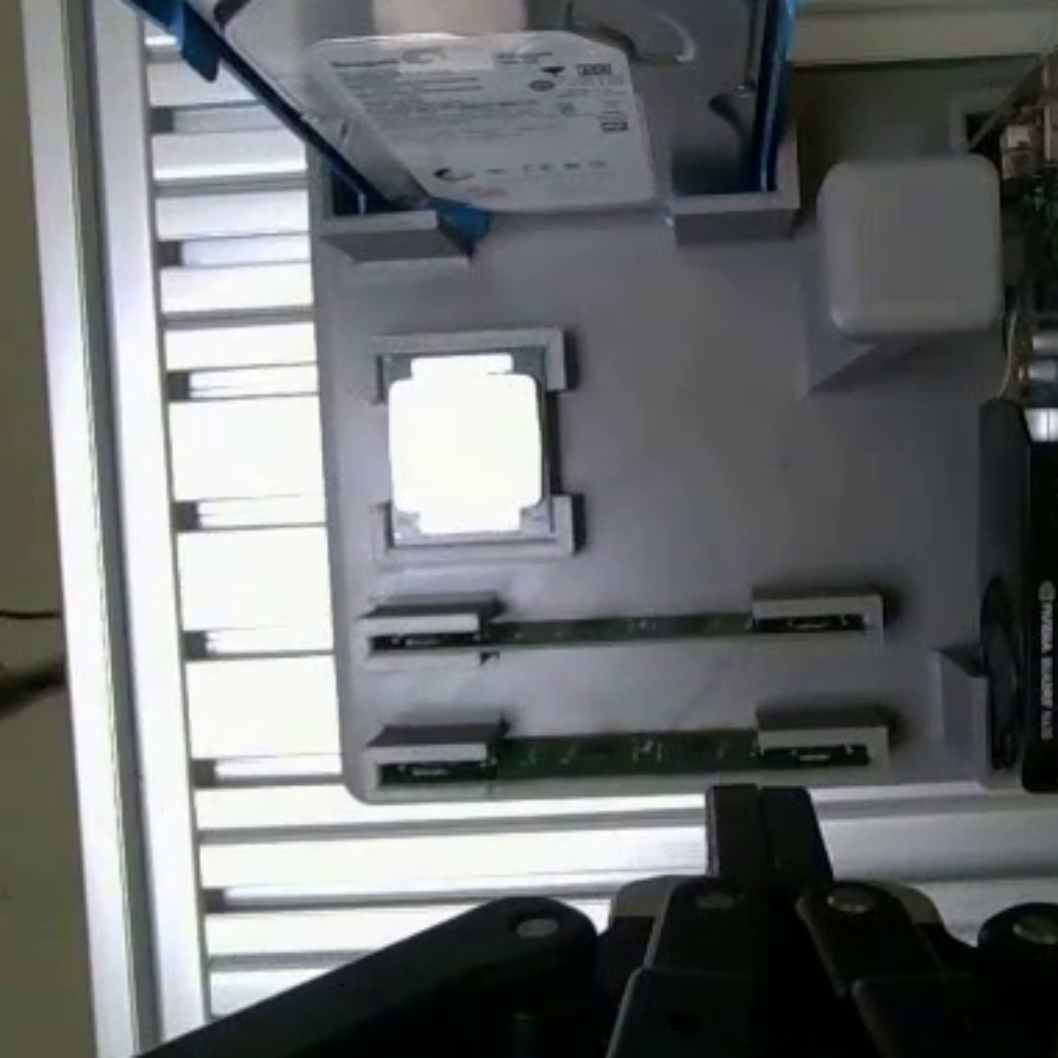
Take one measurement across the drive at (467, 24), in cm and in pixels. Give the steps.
Real size ≈ 10.9 cm
Opposite edges: (168, 24), (790, 24)
Apparent size = 790 − 168 = 622 px
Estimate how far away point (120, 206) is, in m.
0.328
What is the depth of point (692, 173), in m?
0.283
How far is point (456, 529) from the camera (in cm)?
30.9
